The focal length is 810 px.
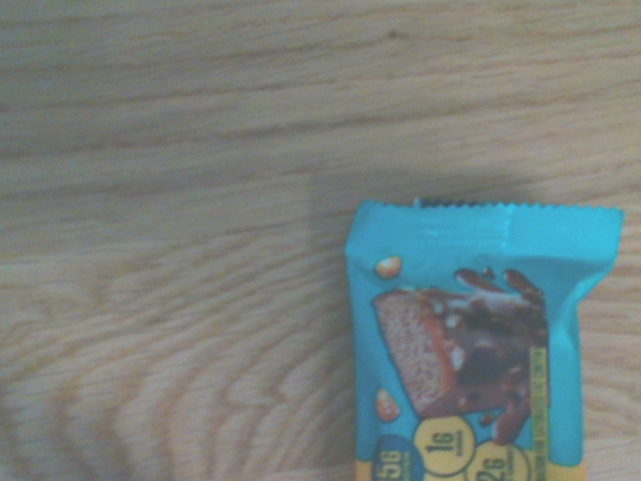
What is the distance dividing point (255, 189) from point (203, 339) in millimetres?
35

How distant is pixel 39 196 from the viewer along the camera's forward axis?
17.5 cm

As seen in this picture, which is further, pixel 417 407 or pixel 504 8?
pixel 504 8

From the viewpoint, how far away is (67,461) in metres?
0.166

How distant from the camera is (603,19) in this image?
19.1 centimetres

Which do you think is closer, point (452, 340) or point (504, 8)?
point (452, 340)

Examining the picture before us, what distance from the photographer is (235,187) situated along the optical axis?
178 mm

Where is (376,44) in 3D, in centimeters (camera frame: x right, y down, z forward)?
(1.3, -4.5, 18.6)

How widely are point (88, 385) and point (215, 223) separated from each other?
0.142 ft

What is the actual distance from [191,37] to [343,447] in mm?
96

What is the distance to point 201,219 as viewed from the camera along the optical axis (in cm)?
17.6

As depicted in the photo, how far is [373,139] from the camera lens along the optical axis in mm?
182

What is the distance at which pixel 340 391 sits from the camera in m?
0.173

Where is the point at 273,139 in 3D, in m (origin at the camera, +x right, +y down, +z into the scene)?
(-0.010, -0.023, 0.181)

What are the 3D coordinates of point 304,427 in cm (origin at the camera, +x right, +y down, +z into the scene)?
(-0.3, 4.0, 17.1)

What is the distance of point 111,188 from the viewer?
0.176 meters

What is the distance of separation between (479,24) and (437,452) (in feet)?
0.321

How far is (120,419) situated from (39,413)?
0.016 metres

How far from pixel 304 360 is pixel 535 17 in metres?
0.096

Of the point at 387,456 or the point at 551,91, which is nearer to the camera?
the point at 387,456

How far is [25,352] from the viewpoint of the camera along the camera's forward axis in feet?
0.554
